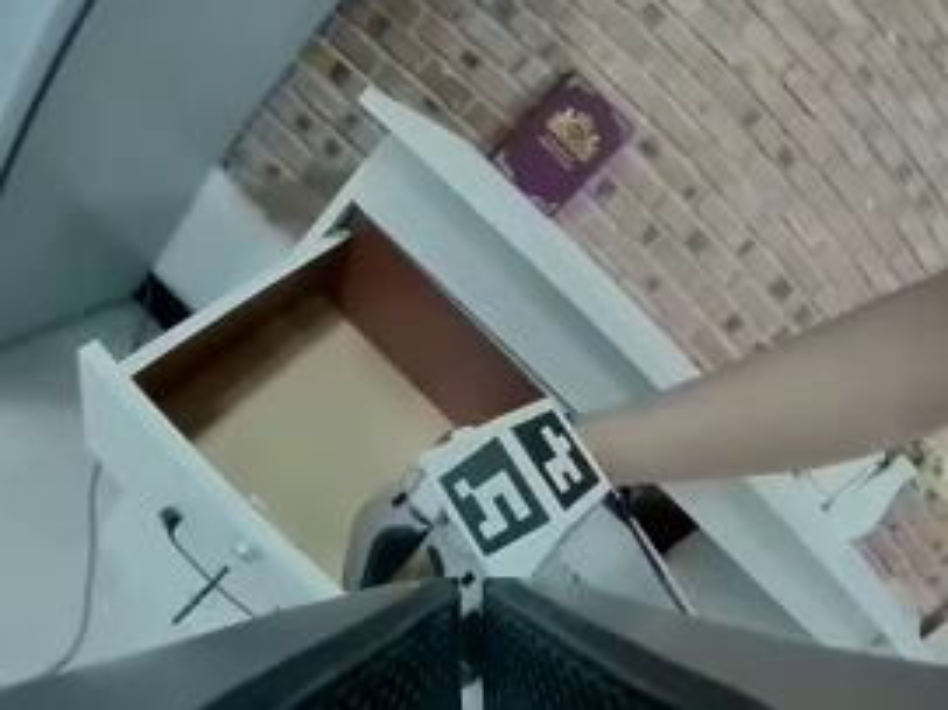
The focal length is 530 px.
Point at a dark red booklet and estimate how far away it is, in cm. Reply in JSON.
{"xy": [568, 134], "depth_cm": 88.7}
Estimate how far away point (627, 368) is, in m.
0.44
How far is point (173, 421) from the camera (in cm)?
41.5
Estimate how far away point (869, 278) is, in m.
0.92
